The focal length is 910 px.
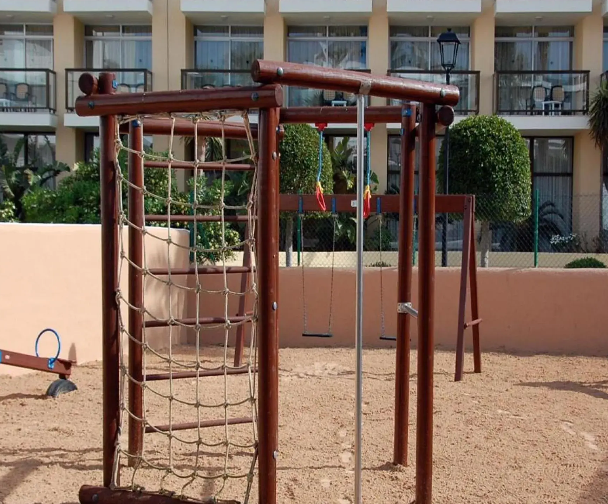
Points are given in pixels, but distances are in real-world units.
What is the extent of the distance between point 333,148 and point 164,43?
5.05 m

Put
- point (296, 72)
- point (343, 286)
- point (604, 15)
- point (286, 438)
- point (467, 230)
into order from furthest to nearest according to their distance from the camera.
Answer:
point (604, 15) → point (343, 286) → point (467, 230) → point (286, 438) → point (296, 72)

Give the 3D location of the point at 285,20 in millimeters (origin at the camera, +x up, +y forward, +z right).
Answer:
(5659, 22577, -445)

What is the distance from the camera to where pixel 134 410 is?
15.8 ft

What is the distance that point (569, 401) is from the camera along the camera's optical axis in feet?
23.5

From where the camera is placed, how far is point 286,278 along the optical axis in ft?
35.1

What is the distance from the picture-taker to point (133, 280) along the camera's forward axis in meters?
4.78

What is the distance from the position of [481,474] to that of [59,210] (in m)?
14.5

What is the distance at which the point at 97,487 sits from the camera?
420 centimetres

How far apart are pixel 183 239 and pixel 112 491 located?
6.47 m

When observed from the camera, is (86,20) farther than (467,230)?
Yes

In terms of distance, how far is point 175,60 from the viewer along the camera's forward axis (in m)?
22.3

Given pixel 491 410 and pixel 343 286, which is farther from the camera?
pixel 343 286

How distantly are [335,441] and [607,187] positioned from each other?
18.2 meters

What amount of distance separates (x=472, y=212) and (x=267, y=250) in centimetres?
459

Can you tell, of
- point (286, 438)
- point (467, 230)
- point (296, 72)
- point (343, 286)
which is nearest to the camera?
point (296, 72)

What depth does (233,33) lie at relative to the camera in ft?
75.6

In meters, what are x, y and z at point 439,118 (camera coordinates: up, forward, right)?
(0.63, 4.35, 0.65)

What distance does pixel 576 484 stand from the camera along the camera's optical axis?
4.80 metres

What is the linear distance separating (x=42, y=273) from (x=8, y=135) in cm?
1586

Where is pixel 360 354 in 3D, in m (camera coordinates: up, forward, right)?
(-0.44, 3.94, 0.25)

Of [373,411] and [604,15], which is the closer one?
[373,411]

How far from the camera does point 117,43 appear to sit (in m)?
23.1
